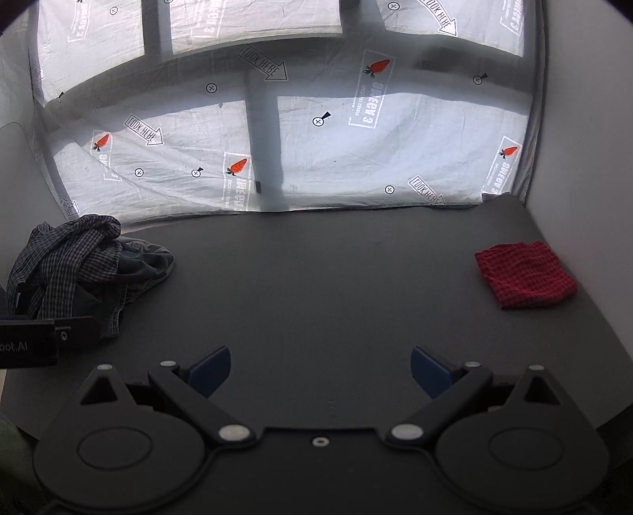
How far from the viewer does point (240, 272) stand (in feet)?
2.27

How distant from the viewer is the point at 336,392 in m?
0.46

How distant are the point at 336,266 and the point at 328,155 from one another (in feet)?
1.10

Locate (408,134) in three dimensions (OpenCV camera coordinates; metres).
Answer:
(0.245, -0.405, 0.758)

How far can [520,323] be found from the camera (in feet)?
1.77

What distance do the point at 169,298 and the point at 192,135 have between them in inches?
18.28

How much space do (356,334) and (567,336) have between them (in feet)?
1.65

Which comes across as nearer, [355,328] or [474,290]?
[355,328]

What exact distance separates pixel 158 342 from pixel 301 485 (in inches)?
23.84

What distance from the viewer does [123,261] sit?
57.4cm

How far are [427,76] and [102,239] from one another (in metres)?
0.93

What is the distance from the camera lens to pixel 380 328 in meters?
0.56

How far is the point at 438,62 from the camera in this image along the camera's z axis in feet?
1.95

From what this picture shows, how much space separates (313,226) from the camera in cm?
83.5

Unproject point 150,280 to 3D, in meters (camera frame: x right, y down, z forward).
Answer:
(-0.428, 0.013, 0.641)

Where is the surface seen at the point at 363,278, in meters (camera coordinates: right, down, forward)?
(0.092, 0.008, 0.668)

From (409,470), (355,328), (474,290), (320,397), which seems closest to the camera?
(409,470)

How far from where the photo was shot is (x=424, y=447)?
0.172ft

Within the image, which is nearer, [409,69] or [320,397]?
[320,397]

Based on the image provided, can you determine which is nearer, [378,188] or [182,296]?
[182,296]

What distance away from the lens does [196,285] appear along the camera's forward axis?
2.176 ft

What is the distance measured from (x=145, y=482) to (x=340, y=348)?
0.50 meters

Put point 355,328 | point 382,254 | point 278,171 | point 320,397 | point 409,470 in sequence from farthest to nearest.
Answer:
point 278,171 > point 382,254 > point 355,328 > point 320,397 > point 409,470
